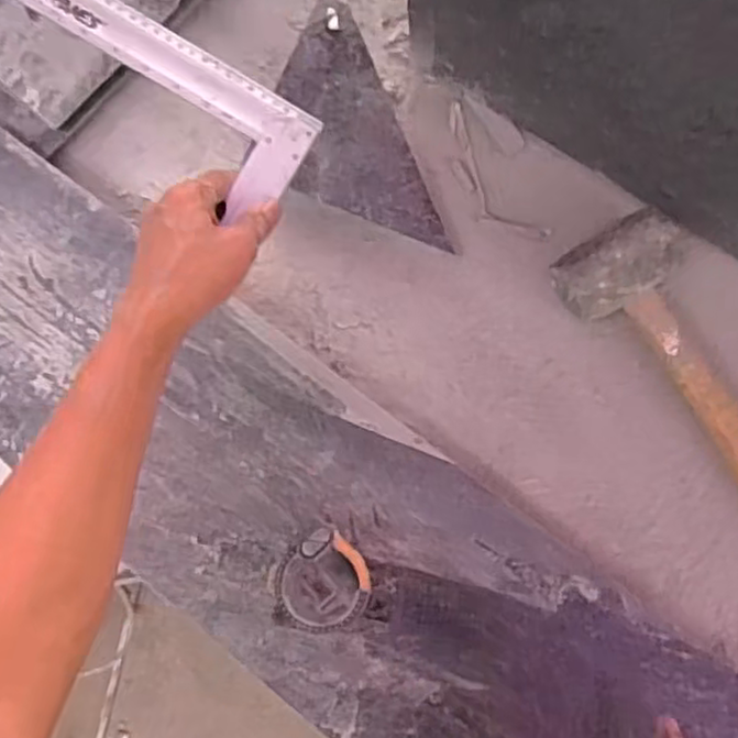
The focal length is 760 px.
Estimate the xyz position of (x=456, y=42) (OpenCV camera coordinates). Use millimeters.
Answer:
(74, -272, 641)

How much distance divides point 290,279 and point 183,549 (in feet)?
0.82

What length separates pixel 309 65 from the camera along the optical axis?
712 mm

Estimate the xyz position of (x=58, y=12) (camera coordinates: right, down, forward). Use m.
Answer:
(-0.228, -0.262, 0.577)

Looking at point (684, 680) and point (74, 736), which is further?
point (74, 736)

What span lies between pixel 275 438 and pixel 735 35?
1.387 feet

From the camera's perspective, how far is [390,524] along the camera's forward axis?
59.8cm

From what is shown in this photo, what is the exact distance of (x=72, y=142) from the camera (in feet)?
2.40

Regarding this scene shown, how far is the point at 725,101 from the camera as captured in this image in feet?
1.64

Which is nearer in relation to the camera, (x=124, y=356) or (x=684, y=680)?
(x=124, y=356)

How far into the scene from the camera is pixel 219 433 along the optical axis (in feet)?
2.06

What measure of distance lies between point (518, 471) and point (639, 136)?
0.923 feet

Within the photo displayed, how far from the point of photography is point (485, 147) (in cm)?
69.7

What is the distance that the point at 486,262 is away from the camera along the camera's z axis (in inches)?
26.47

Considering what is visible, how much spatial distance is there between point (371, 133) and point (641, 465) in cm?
37.2

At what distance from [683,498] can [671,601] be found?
3.19 inches

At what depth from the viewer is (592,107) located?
0.60m

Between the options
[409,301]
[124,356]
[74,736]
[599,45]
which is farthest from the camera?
[74,736]

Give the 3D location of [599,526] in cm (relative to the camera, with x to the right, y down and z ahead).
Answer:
(18.8, 12.8, 61.3)

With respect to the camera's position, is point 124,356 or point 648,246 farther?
point 648,246

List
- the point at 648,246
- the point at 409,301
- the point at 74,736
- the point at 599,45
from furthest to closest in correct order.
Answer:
the point at 74,736 > the point at 409,301 > the point at 648,246 > the point at 599,45

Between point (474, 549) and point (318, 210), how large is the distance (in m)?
0.33

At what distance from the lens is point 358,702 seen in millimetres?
566
